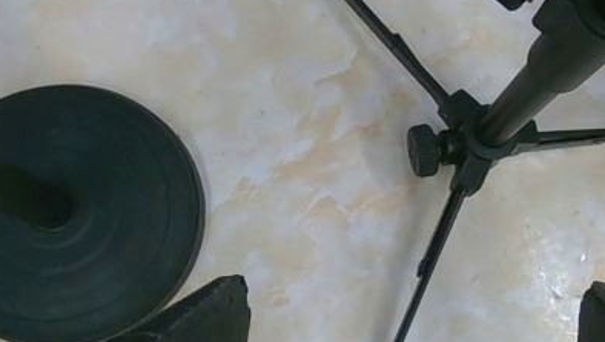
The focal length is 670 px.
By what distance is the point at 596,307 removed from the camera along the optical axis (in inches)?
4.87

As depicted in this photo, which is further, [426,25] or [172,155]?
[426,25]

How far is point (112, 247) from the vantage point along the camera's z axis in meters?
0.28

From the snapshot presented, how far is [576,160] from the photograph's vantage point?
30.1cm

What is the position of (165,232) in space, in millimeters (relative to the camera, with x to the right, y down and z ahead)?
(-55, 26, 283)

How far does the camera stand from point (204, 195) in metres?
0.30

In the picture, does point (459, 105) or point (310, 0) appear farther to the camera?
point (310, 0)

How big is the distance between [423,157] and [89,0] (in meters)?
0.17

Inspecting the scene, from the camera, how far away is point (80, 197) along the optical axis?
0.28 meters

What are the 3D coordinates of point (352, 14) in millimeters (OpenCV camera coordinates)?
(25, -73, 317)

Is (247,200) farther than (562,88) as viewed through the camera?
Yes

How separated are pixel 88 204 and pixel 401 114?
5.47 inches

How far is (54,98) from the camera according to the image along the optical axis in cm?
29.7

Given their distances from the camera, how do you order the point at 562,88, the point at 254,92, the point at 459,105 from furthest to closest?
the point at 254,92 > the point at 459,105 > the point at 562,88

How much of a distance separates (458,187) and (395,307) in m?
0.06

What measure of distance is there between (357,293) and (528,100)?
0.412 ft

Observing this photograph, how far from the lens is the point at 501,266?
0.29 meters

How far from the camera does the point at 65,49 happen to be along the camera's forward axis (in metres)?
0.31

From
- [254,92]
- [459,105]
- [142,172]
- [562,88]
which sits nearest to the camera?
[562,88]

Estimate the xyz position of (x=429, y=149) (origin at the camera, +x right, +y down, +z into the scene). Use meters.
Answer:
(0.052, -0.009, 0.268)

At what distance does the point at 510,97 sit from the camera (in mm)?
212

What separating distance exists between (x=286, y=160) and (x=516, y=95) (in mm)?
123

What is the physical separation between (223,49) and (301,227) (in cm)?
8.9
